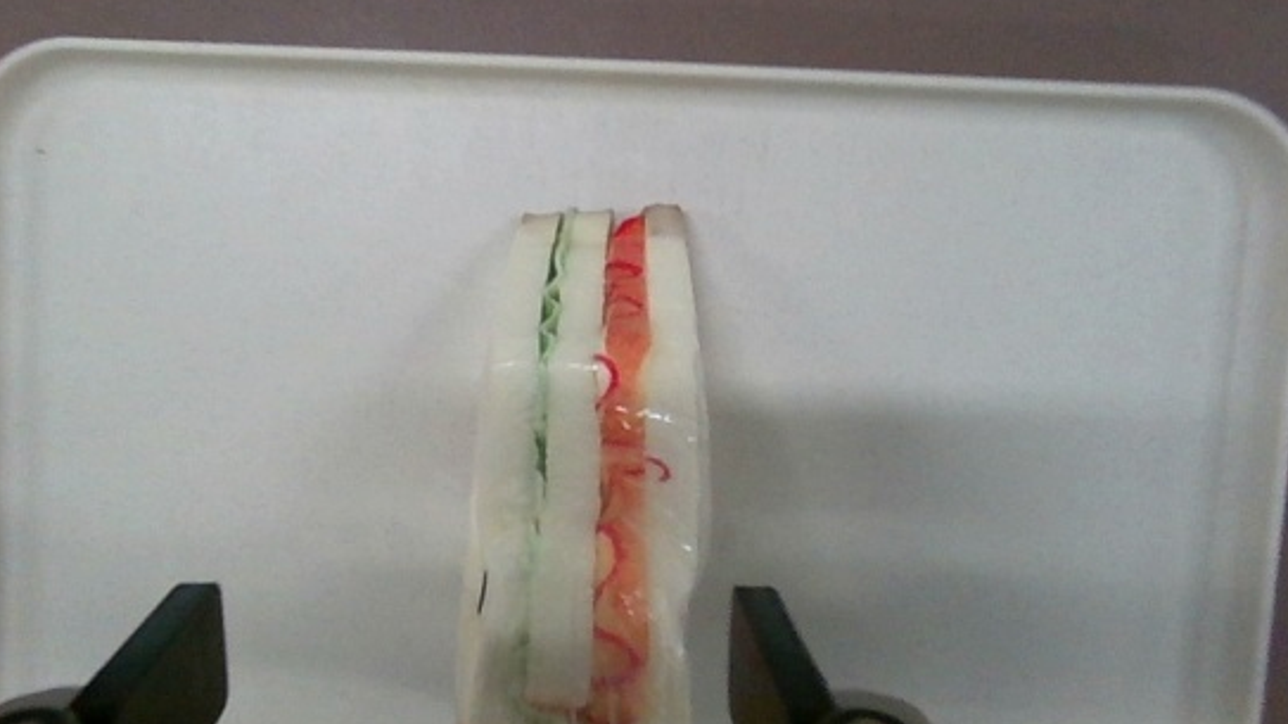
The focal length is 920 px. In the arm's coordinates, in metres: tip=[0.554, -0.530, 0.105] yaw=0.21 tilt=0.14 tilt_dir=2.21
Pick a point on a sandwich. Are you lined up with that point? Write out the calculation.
Sandwich: at (582, 511)
Spot straight below the gripper: (494, 573)
Offset right in the picture ≈ 0.016 m
Offset up in the picture ≈ 0.010 m
Picture right, in the arm's axes = (cos(yaw), sin(yaw)) = (cos(0.21), sin(0.21)) = (0.978, 0.208)
Picture up, in the arm's axes = (-sin(yaw), cos(yaw)) = (-0.208, 0.978)
Move = offset right · picture right + offset up · picture up = 0.016 · (0.978, 0.208) + 0.010 · (-0.208, 0.978) = (0.014, 0.013) m
Goal = tip + move = (0.554, -0.530) + (0.014, 0.013) = (0.568, -0.517) m
Distance to move = √(0.014² + 0.013²) = 0.019 m
Lined up (within 0.02 m)? 0.019 < 0.02, so yes
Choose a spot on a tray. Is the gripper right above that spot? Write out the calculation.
Tray: at (214, 321)
Spot straight below the gripper: (494, 573)
Offset right in the picture ≈ -0.092 m
Offset up in the picture ≈ 0.045 m
Picture right, in the arm's axes = (cos(yaw), sin(yaw)) = (cos(0.21), sin(0.21)) = (0.978, 0.208)
Picture up, in the arm's axes = (-sin(yaw), cos(yaw)) = (-0.208, 0.978)
Move = offset right · picture right + offset up · picture up = -0.092 · (0.978, 0.208) + 0.045 · (-0.208, 0.978) = (-0.099, 0.025) m
Goal = tip + move = (0.554, -0.530) + (-0.099, 0.025) = (0.455, -0.505) m
Distance to move = √((-0.099)² + 0.025²) = 0.102 m
Lined up (within 0.02 m)? 0.102 ≥ 0.02, so no
